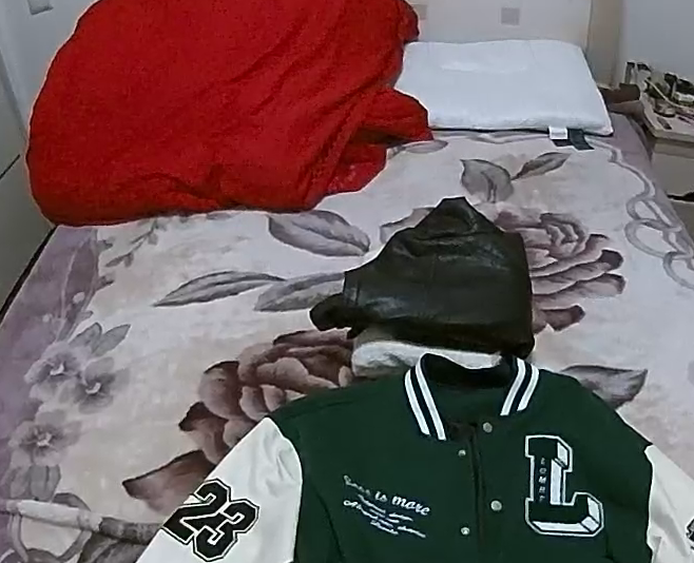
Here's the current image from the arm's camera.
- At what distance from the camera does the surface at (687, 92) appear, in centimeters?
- 168.3 cm
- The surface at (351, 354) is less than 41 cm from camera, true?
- No
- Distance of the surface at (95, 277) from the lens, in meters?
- 1.189 m
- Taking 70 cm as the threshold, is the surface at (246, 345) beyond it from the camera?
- Yes
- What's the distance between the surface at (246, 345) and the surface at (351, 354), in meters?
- 0.169 m
